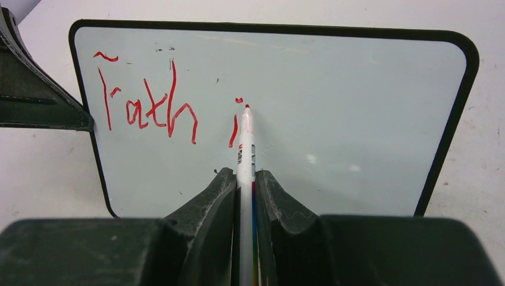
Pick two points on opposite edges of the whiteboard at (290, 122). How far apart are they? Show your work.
Real span: about 29.4 cm
Edge pixels: (93, 118), (455, 126)
Apparent span = sqrt((455 - 93)^2 + (126 - 118)^2) = 362 px
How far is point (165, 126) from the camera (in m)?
0.23
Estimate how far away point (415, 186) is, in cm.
18.1
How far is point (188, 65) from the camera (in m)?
0.20
